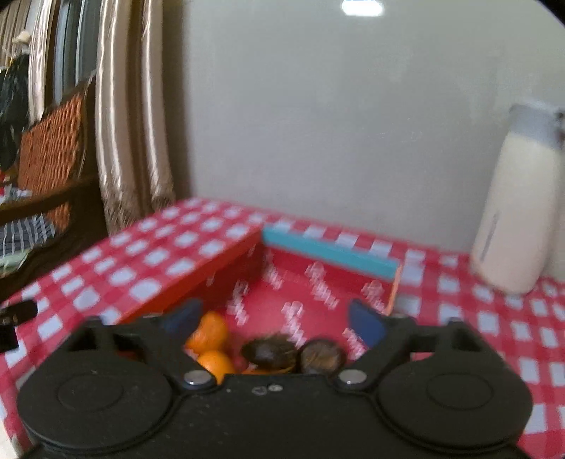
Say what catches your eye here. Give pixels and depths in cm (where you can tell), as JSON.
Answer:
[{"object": "tall white bottle", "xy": [512, 212]}, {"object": "red box", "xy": [197, 279], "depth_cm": 23.5}]

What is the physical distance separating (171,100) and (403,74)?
539 millimetres

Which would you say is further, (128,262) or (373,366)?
(128,262)

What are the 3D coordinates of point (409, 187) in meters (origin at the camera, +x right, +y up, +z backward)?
(0.233, 0.090, -0.410)

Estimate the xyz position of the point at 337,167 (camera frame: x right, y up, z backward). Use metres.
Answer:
(0.112, 0.131, -0.462)

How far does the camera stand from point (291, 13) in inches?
14.29

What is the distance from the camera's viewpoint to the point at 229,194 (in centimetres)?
60.3

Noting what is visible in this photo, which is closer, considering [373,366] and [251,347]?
[373,366]

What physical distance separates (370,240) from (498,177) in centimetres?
22.9

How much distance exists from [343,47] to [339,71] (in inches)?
1.88

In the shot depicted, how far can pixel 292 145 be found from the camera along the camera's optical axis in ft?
1.588

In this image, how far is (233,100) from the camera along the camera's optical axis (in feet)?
1.639

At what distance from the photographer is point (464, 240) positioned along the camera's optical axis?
0.389m

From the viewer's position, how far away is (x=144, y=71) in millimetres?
465

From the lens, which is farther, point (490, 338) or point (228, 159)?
point (228, 159)

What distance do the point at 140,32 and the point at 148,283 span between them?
59.6 cm

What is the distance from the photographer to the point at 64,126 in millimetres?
623

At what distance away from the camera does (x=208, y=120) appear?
0.547m
